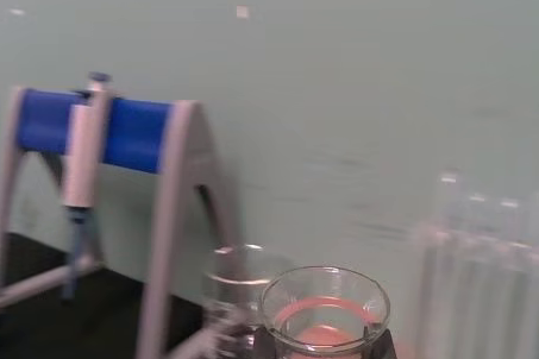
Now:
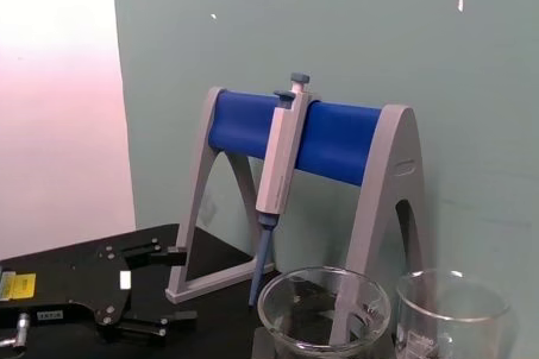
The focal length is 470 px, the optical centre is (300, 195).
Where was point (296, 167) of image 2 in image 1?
[104, 161]
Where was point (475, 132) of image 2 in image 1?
[263, 123]
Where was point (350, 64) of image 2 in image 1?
[156, 64]
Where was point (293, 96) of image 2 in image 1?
[92, 94]
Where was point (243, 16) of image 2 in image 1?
[49, 13]
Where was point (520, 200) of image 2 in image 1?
[302, 179]
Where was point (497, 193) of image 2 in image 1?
[285, 174]
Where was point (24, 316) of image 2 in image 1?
out of view
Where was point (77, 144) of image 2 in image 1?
out of view
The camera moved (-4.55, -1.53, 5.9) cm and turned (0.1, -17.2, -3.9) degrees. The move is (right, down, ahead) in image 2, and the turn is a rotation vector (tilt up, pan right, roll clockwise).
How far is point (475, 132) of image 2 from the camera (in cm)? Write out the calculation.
In image 1: (263, 123)
Lens distortion: small
With the camera's turn undone = (263, 123) rotated by (-0.1, 17.2, 3.9) degrees = (411, 125)
Disparity in x = 411 − 475 = -64 px
Pixels from centre = 411 − 300 = 111 px
Depth = (focal length × move right − pixels from centre × move ahead) / disparity = (470 × (-4.55) − 111 × 5.9) / (-64) = (-2138.5 − 654.9) / (-64) = -2793.4 / (-64) = 43.6 cm
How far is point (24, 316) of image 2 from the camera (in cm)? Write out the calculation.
In image 1: out of view, so can't triangulate
Depth by eye ≈ 35.0 cm
